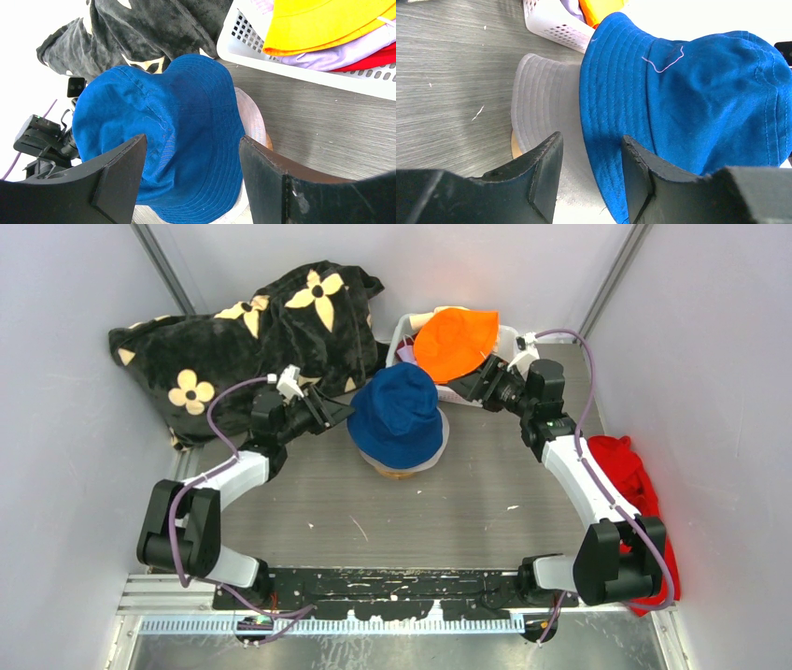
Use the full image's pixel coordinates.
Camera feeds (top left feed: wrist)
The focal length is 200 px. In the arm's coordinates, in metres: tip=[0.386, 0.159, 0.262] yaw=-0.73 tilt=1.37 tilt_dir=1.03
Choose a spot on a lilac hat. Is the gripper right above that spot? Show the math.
Lilac hat: at (336, 54)
Spot straight below the gripper: (304, 172)
Error right in the image: about 0.092 m
Error up in the image: about 0.146 m
Image right, in the arm's axes = (cos(yaw), sin(yaw)) = (cos(-0.73), sin(-0.73)) = (0.745, -0.667)
Image up, in the arm's axes = (-sin(yaw), cos(yaw)) = (0.667, 0.745)
Move = error right * image right + error up * image up = 0.092 * (0.745, -0.667) + 0.146 * (0.667, 0.745) = (0.166, 0.047) m
Goal = tip + move = (0.386, 0.159) + (0.166, 0.047) = (0.552, 0.206) m
Length of the move = sqrt(0.166^2 + 0.047^2) = 0.173 m
Lined up (within 0.02 m)? 0.173 >= 0.02, so no
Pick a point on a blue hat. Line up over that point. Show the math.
Blue hat: at (164, 121)
Spot straight below the gripper: (304, 172)
Error right in the image: about -0.049 m
Error up in the image: about 0.031 m
Image right, in the arm's axes = (cos(yaw), sin(yaw)) = (cos(-0.73), sin(-0.73)) = (0.745, -0.667)
Image up, in the arm's axes = (-sin(yaw), cos(yaw)) = (0.667, 0.745)
Move = error right * image right + error up * image up = -0.049 * (0.745, -0.667) + 0.031 * (0.667, 0.745) = (-0.016, 0.056) m
Goal = tip + move = (0.386, 0.159) + (-0.016, 0.056) = (0.370, 0.215) m
Length of the move = sqrt((-0.016)^2 + 0.056^2) = 0.058 m
Lined up to begin with (within 0.02 m)? 0.058 >= 0.02, so no
